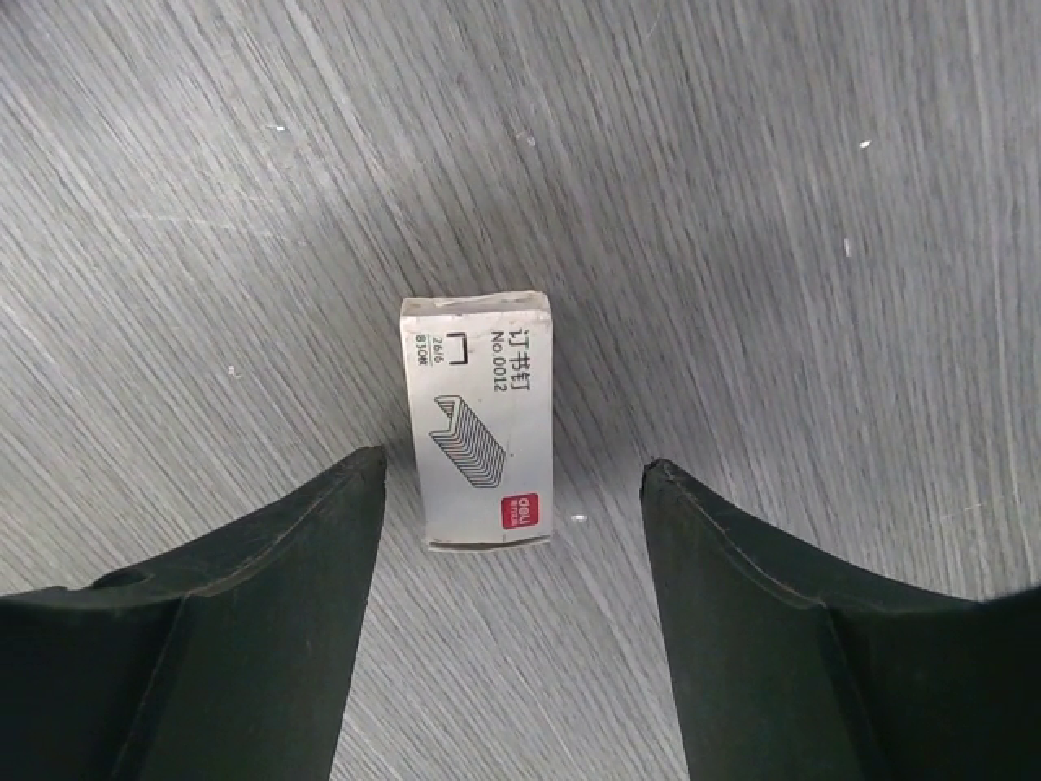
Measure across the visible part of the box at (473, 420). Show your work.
True span ≈ 2.9 cm
Edges: (412, 424), (552, 416)
Apparent span = √((552 - 412)² + (424 - 416)²) = 140 px
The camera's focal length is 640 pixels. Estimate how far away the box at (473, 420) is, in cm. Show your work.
Depth = focal length · true span / apparent span = 640 · 2.9 / 140 = 13.3 cm
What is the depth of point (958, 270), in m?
0.15
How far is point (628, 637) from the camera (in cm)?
18.6
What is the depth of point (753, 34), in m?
0.12
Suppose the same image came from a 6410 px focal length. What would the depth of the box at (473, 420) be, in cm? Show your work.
Depth = focal length · true span / apparent span = 6410 · 2.9 / 140 = 132.8 cm
